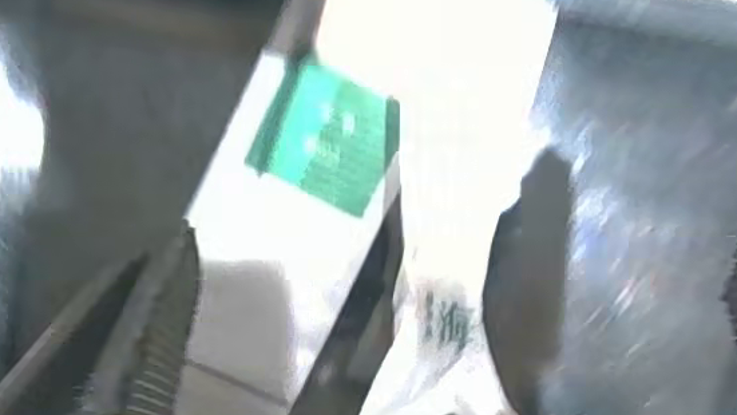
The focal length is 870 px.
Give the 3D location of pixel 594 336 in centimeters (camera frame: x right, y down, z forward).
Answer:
(5.6, 3.2, 21.1)

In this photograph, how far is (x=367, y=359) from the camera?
21.4cm

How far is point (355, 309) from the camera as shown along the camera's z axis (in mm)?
214

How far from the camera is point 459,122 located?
210 millimetres

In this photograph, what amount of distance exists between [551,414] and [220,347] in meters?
0.084

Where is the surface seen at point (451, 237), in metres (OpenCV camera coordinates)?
(0.020, 0.008, 0.212)

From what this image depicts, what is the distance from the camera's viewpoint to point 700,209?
20.9 cm

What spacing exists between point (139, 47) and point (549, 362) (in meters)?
0.121

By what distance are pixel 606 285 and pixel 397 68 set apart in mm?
72

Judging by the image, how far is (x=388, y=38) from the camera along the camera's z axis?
20.7 centimetres

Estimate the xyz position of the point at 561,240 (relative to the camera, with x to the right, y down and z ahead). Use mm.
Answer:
(47, 8, 211)

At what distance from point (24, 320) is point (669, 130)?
0.159 m

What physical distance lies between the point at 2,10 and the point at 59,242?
0.053m

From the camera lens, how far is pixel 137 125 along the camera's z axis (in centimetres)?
20.6

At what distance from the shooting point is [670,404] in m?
0.211

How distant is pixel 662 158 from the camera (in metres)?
0.208

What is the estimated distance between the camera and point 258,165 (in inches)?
8.25
